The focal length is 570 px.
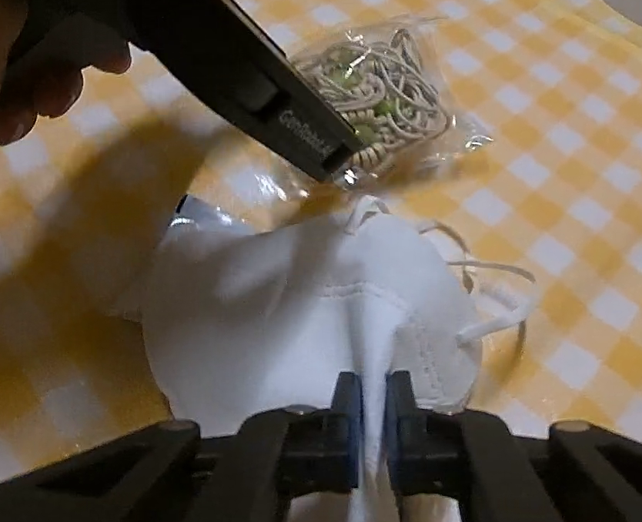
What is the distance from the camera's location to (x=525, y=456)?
7.7 cm

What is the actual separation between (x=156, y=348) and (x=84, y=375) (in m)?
0.040

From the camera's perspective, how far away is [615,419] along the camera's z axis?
208 mm

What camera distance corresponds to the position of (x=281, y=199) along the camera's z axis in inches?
10.31

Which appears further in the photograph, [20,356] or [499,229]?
[499,229]

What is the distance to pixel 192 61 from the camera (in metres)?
0.133

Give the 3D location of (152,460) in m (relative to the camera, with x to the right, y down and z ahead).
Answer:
(-0.025, 0.029, 0.079)

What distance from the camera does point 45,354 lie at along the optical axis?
20.7 centimetres

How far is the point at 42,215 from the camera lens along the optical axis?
23.8 centimetres

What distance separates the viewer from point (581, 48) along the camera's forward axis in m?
0.349

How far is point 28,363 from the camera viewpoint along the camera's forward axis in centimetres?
20.4

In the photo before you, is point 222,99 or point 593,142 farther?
point 593,142

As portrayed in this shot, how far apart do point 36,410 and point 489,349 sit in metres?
0.182

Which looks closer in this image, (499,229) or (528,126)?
(499,229)

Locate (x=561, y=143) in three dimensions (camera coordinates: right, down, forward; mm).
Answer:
(134, -66, 298)

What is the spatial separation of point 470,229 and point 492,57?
0.141 metres

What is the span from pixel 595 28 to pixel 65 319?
391mm
